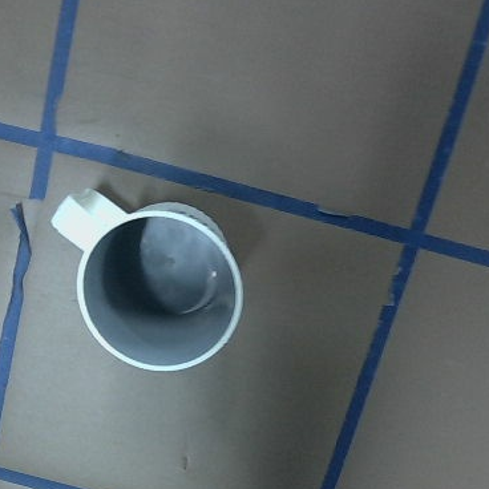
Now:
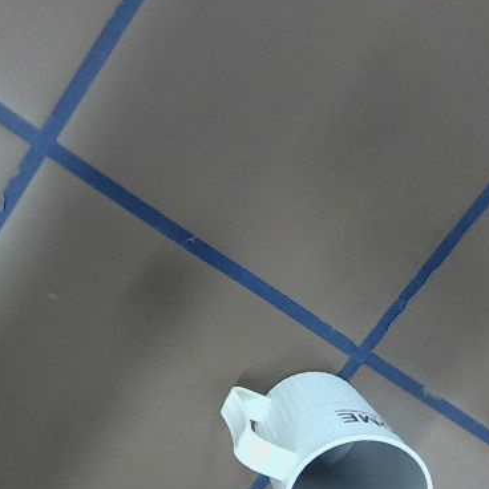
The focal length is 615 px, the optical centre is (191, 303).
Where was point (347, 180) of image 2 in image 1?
out of view
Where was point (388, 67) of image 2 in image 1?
out of view
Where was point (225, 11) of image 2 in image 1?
out of view
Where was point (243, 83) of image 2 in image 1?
out of view
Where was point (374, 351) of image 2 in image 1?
out of view
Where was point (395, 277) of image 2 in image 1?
out of view
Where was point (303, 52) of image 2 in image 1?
out of view
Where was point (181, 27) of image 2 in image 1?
out of view
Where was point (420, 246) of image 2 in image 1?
out of view
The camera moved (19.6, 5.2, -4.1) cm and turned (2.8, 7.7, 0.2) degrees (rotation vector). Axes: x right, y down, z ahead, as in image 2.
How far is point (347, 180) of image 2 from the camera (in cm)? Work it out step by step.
Match in image 1: out of view, so can't triangulate
Estimated depth ≈ 42.4 cm
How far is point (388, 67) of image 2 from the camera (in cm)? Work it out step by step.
Match in image 1: out of view, so can't triangulate
Estimated depth ≈ 41.0 cm
